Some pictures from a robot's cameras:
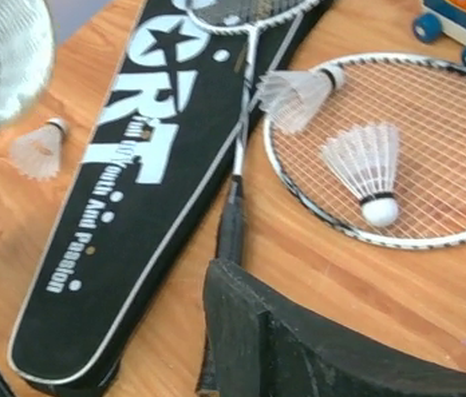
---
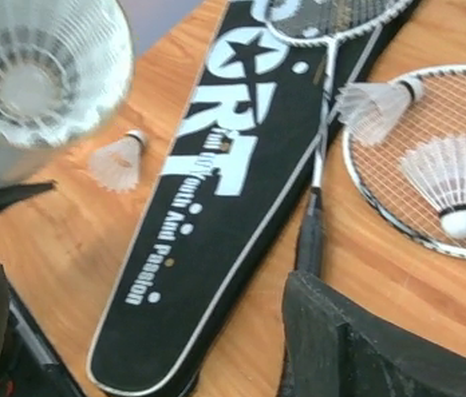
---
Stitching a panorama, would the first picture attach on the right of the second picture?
yes

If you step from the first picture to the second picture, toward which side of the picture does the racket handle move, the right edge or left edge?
right edge

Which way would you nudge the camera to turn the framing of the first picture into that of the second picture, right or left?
left

